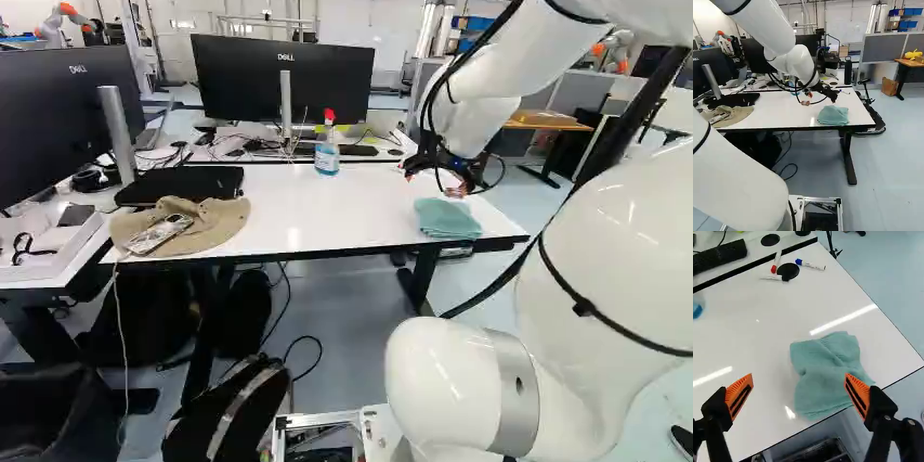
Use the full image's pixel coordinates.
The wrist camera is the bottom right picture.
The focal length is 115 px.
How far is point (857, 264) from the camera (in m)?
1.438
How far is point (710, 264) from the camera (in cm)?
46.7
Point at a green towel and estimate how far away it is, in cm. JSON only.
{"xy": [826, 372], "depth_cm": 23.5}
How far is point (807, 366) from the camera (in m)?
0.250
